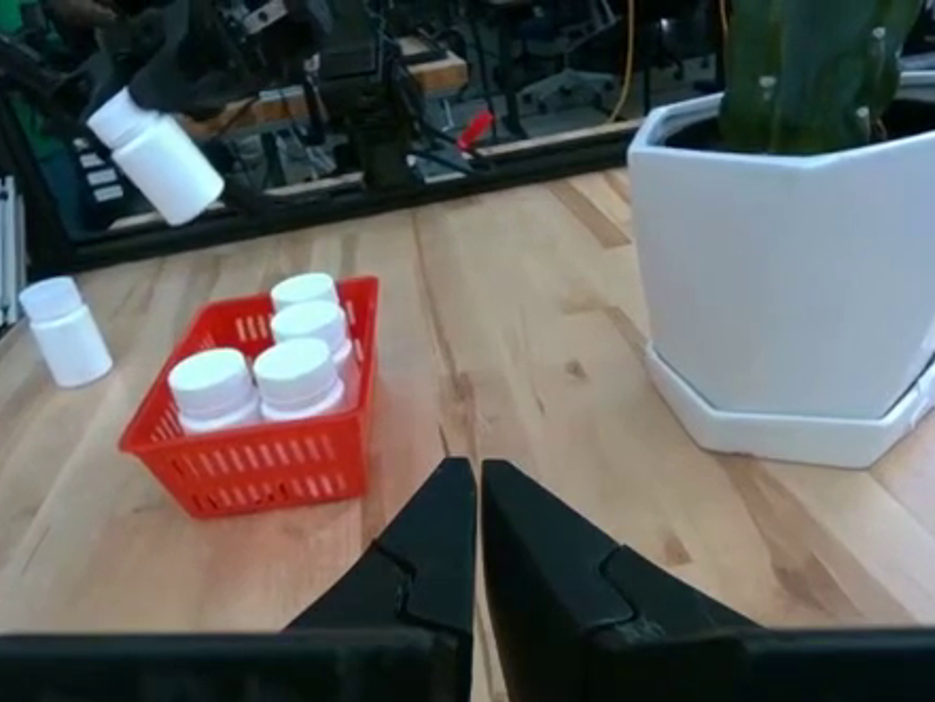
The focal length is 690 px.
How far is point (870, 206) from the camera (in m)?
0.23
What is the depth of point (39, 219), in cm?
69.1
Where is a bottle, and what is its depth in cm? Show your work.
Pixel: (68, 338)
Edges: (41, 282), (88, 380)
Span in the image = sqrt((88 - 41)^2 + (380 - 282)^2) = 109 px
Actual span: about 7.4 cm
Depth = focal length * actual span / span in the image = 690 * 7.4 / 109 = 46.8 cm
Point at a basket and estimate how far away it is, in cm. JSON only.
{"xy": [274, 465], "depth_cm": 31.5}
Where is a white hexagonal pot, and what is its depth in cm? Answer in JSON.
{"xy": [802, 247], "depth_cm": 24.5}
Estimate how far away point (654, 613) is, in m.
0.06
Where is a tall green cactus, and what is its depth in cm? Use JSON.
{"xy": [813, 49], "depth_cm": 24.4}
